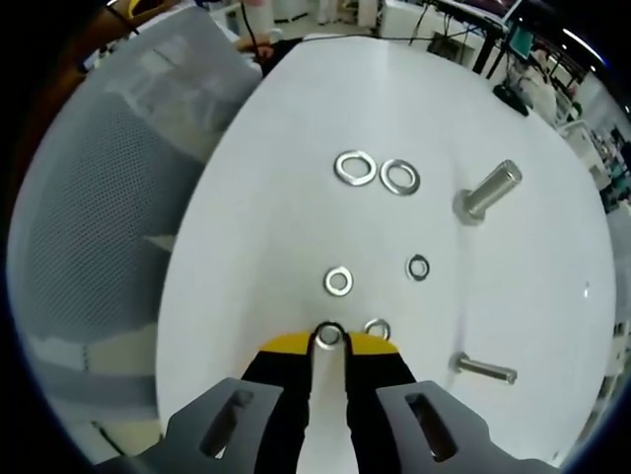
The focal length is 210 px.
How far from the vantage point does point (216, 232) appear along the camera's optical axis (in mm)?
147

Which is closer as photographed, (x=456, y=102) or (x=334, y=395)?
(x=334, y=395)

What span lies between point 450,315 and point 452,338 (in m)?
0.02

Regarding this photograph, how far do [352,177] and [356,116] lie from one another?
0.08m

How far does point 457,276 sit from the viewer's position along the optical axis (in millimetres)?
134

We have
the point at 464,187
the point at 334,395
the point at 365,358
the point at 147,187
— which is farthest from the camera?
the point at 147,187

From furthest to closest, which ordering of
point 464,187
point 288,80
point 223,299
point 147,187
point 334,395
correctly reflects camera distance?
point 288,80 → point 147,187 → point 464,187 → point 223,299 → point 334,395

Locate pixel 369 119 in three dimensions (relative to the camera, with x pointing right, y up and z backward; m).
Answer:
(0.047, 0.122, -0.183)

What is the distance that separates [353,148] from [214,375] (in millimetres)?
215

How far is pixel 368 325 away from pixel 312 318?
3.7cm

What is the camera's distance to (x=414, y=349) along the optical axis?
11.9 centimetres

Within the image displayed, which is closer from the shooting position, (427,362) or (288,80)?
(427,362)

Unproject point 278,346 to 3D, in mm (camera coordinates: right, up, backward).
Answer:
(-20, -48, -86)

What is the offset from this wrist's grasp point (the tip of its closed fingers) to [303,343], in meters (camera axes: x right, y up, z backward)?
(-0.013, 0.014, 0.035)

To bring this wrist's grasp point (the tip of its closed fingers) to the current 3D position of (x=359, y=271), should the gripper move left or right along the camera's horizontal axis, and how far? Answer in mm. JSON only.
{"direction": "right", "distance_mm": 20}

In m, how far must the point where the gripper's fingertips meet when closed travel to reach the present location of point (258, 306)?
0.05

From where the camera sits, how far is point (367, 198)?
15.3cm

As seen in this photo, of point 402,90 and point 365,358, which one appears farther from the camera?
point 402,90

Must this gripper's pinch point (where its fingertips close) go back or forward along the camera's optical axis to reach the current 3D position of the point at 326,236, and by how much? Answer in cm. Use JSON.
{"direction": "forward", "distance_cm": 1.9}

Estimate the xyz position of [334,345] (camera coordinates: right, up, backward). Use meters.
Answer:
(0.008, -0.066, -0.122)

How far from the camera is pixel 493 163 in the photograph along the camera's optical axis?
0.17m

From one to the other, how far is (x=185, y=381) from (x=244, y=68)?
365mm

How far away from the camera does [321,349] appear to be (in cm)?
12.1

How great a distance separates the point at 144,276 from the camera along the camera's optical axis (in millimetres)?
187

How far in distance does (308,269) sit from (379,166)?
4.03 inches

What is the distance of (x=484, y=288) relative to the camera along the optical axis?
0.13 m

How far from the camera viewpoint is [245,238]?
14.5 centimetres
